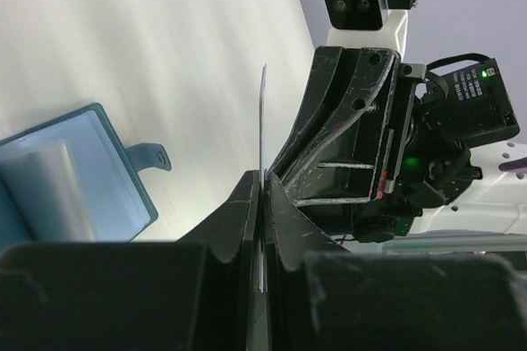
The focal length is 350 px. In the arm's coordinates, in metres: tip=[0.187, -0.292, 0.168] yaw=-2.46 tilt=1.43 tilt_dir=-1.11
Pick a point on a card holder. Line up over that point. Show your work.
Card holder: pixel (61, 181)
Going straight down, the gripper lands at: (75, 219)
Gap right in the image: about -0.016 m
Gap up in the image: about 0.020 m
Image right, in the arm's axes = (cos(yaw), sin(yaw)) = (cos(-2.46), sin(-2.46)) = (-0.777, -0.630)
Image up, in the arm's axes = (-sin(yaw), cos(yaw)) = (0.630, -0.777)
Move = gap right * image right + gap up * image up = -0.016 * (-0.777, -0.630) + 0.020 * (0.630, -0.777) = (0.025, -0.005) m
Goal = tip + move = (0.187, -0.292) + (0.025, -0.005) = (0.212, -0.297) m
Distance to move = sqrt(0.025^2 + (-0.005)^2) = 0.025 m
Lined up before the move (within 0.02 m)? 0.025 >= 0.02, so no
